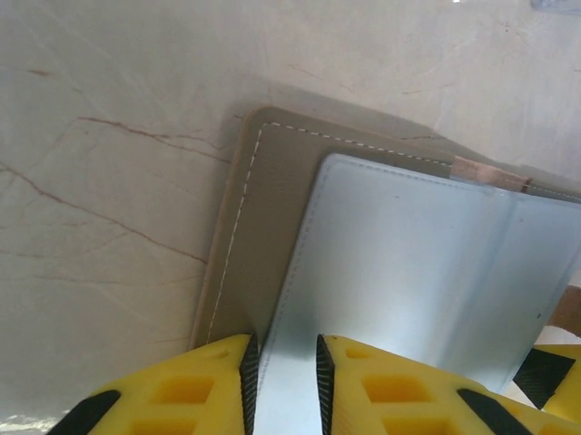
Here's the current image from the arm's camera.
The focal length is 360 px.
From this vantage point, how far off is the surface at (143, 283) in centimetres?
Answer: 8 centimetres
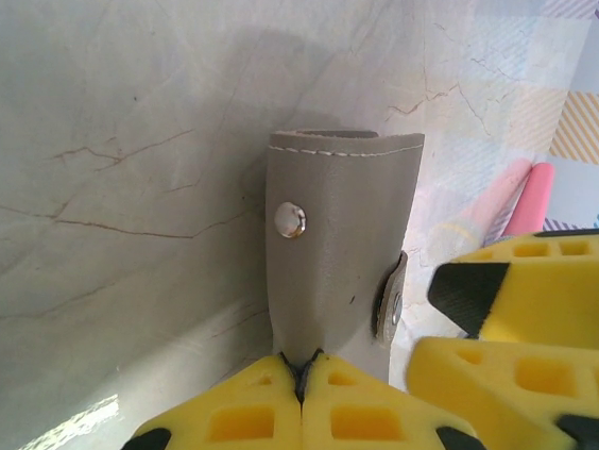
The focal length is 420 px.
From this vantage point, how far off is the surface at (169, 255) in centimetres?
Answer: 9 centimetres
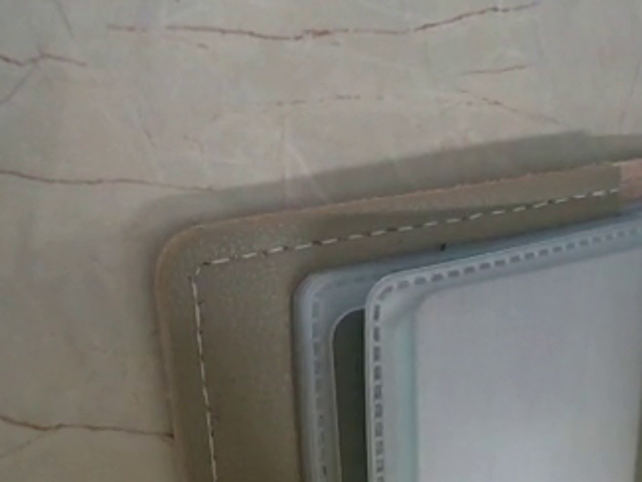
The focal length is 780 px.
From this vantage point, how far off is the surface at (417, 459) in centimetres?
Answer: 9 centimetres
